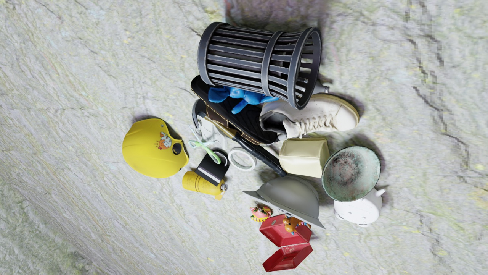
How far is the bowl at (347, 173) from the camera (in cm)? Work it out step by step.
Edges: (322, 173), (380, 173)
Physical size across the view ~ 14.8 cm
Size in pixels = 380 - 322 = 58 px
Focal length ~ 350 px
Depth = focal length * physical size / size in pixels = 350 * 14.8 / 58 = 89.3 cm
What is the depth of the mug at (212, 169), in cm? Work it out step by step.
Edges: (223, 151), (204, 179)
Physical size across the view ~ 11.0 cm
Size in pixels = sqrt((223 - 204)**2 + (179 - 151)**2) = 34 px
Depth = focal length * physical size / size in pixels = 350 * 11.0 / 34 = 113.2 cm
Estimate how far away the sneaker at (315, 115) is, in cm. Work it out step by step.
Edges: (260, 124), (356, 109)
Physical size across the view ~ 23.1 cm
Size in pixels = sqrt((356 - 260)**2 + (124 - 109)**2) = 97 px
Depth = focal length * physical size / size in pixels = 350 * 23.1 / 97 = 83.4 cm
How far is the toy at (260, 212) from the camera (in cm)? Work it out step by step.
Edges: (252, 213), (272, 213)
Physical size across the view ~ 7.3 cm
Size in pixels = 272 - 252 = 20 px
Depth = focal length * physical size / size in pixels = 350 * 7.3 / 20 = 127.8 cm
